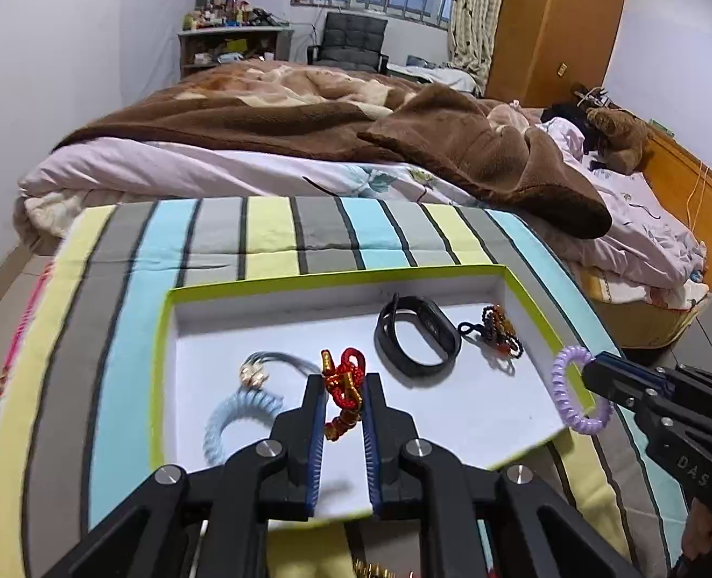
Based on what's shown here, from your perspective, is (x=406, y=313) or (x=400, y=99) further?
(x=400, y=99)

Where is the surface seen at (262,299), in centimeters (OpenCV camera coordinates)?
(-6.4, 0.7, 22.2)

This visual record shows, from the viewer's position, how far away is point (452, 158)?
0.594 metres

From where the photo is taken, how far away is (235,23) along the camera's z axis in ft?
5.488

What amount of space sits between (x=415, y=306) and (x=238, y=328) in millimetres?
131

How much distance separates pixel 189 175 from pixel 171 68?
6.467ft

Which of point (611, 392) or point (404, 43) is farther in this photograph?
point (404, 43)

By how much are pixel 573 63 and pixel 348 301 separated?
219.8 cm

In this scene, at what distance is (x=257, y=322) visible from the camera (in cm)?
22.5

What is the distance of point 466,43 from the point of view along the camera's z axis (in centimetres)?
184.7

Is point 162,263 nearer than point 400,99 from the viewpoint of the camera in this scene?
Yes

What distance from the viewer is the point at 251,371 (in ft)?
0.598

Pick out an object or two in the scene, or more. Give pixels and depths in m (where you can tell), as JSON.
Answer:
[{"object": "striped cloth", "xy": [260, 229], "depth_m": 0.296}, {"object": "tray", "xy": [336, 277], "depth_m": 0.232}, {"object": "red cord bracelet", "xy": [344, 385]}, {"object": "pale blue coil", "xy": [238, 426], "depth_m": 0.170}]

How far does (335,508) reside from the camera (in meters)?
0.148

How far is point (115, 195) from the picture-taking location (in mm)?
422

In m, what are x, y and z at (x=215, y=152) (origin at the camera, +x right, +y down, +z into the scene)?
(-0.220, -0.218, 0.460)

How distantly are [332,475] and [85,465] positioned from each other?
0.152 m

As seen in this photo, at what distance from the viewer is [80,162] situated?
1.257 ft
